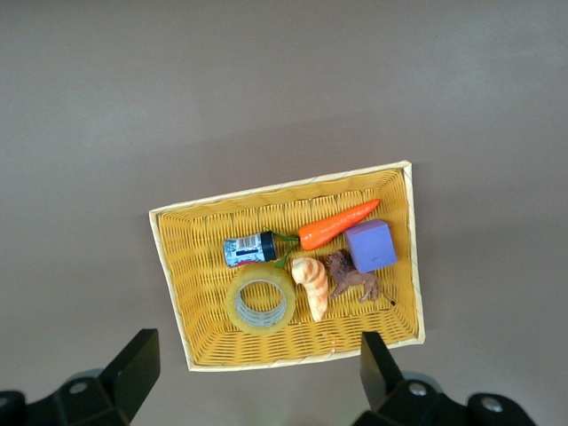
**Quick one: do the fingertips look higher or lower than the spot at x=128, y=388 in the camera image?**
higher

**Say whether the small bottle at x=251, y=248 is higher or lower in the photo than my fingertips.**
higher

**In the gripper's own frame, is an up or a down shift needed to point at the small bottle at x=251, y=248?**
down

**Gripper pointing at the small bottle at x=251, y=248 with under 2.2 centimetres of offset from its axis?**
no

